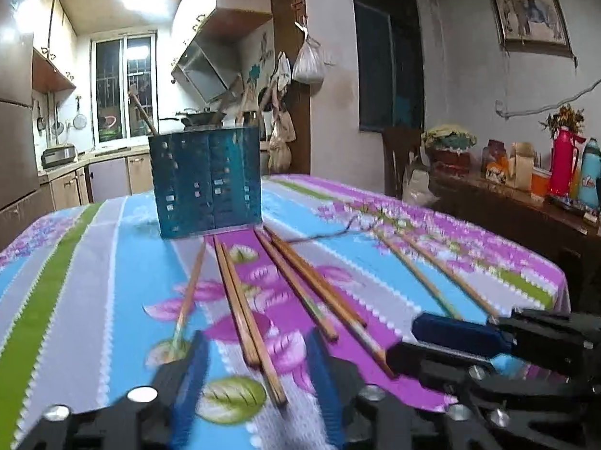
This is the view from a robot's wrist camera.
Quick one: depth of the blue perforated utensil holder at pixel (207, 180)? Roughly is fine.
It's about 36 centimeters away.

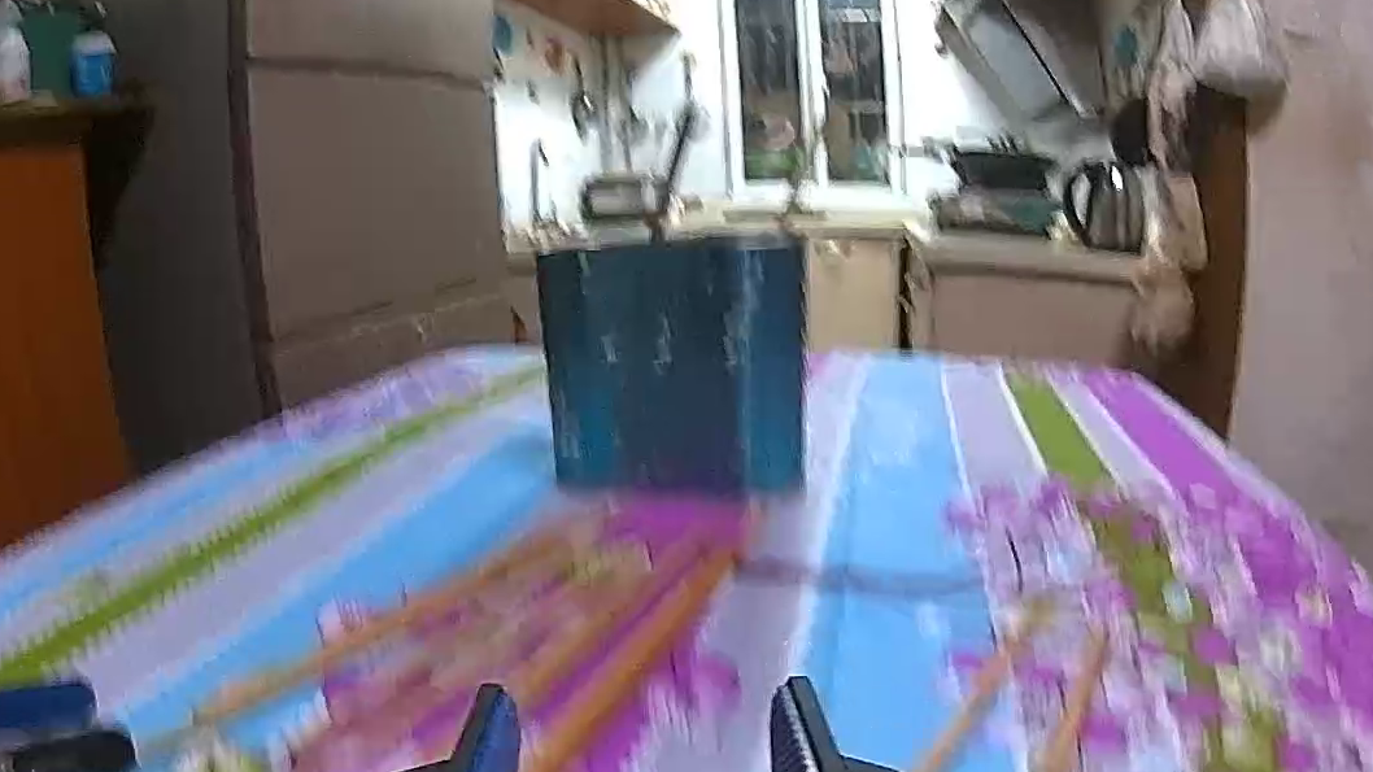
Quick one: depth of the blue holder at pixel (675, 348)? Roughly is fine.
It's about 41 centimeters away.

